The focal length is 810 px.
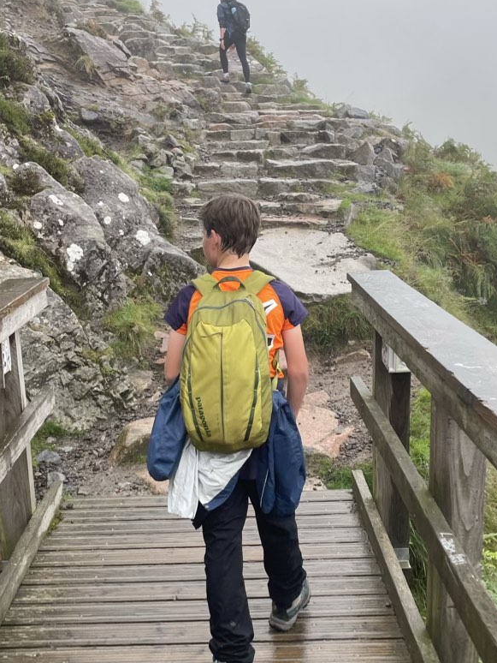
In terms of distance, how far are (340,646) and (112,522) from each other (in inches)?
69.8

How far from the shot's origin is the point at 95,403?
6905 mm

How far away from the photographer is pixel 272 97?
19766 millimetres

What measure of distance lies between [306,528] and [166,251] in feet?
16.8

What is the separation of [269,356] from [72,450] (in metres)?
4.03

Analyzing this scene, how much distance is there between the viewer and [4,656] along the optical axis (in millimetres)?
3381

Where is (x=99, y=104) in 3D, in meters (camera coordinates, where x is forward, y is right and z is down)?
(14.77, -2.68, -4.05)

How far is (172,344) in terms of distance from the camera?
9.67 feet

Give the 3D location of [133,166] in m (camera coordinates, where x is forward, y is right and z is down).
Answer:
(13.01, -1.84, -2.60)

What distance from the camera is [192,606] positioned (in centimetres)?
377

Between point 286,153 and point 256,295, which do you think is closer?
point 256,295

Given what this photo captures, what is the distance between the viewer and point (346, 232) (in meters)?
11.6

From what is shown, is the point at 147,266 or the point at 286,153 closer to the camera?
the point at 147,266

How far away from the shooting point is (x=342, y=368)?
321 inches

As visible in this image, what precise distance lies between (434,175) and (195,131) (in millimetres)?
4807

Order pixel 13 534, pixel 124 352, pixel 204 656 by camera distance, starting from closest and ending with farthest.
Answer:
pixel 204 656
pixel 13 534
pixel 124 352

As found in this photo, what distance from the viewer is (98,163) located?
9796 mm

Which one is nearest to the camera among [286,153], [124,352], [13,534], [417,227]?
[13,534]

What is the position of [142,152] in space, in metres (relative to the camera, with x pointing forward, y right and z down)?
(13.70, -1.78, -2.97)

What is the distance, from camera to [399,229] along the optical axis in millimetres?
11595

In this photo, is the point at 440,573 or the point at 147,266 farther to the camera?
the point at 147,266

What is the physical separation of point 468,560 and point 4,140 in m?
7.59

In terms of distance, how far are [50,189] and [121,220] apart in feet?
3.03
